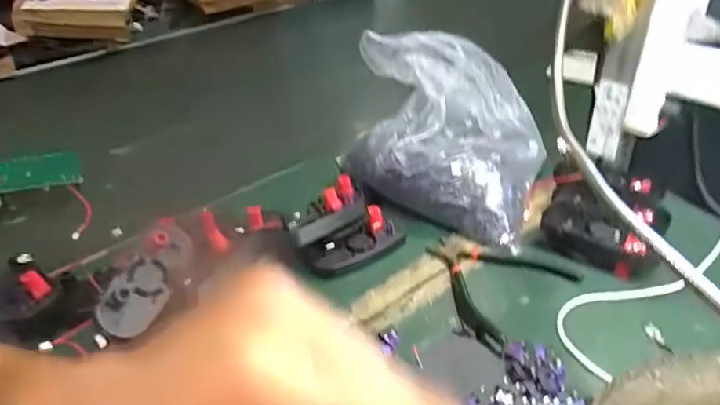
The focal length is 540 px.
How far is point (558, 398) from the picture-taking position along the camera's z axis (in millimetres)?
414

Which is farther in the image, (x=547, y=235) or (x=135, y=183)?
(x=135, y=183)

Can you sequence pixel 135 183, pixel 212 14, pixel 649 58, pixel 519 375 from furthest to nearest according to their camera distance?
pixel 212 14 → pixel 135 183 → pixel 649 58 → pixel 519 375

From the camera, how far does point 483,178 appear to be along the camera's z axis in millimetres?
586

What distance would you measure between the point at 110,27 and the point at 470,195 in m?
1.035

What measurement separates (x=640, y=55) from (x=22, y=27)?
4.115 ft

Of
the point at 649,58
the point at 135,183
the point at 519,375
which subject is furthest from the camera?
the point at 135,183

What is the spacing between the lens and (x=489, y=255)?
0.559 m

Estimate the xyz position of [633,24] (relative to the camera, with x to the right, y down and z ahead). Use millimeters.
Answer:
(277, -180, 545)

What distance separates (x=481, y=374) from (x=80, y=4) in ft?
4.414

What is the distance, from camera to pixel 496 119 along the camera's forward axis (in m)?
0.666

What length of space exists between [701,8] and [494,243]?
0.301 meters

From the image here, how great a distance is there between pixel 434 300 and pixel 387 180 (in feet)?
0.525

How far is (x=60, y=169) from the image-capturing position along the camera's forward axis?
2.295ft

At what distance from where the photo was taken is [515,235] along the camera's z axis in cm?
57.7

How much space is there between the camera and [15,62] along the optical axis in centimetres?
117.9

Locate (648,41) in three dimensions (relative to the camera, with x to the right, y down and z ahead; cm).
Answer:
(28.9, -16.2, 53.9)

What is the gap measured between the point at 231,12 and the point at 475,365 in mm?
1281

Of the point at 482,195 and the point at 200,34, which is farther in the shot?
the point at 200,34

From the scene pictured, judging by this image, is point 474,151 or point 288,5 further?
point 288,5

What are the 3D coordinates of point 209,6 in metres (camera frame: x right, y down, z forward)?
(-0.400, -0.518, 1.425)

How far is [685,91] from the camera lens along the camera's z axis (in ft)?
1.776

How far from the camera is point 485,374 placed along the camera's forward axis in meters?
0.434
